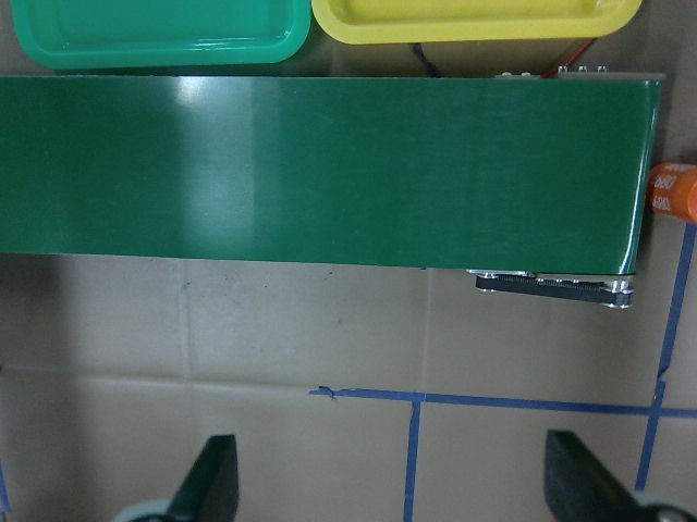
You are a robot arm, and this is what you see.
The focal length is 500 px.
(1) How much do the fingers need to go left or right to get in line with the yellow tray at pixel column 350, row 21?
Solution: 14 mm left
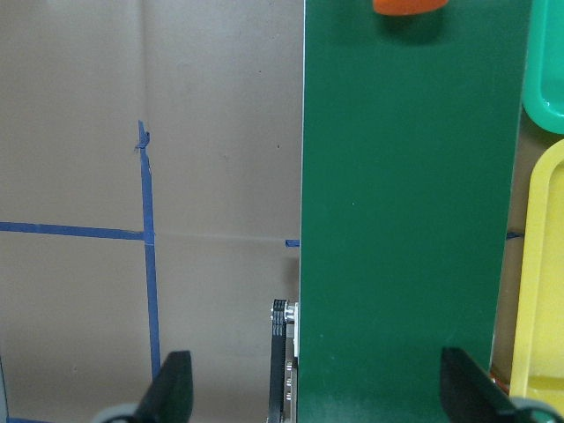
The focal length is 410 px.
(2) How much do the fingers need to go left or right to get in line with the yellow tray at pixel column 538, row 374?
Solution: 225 mm right
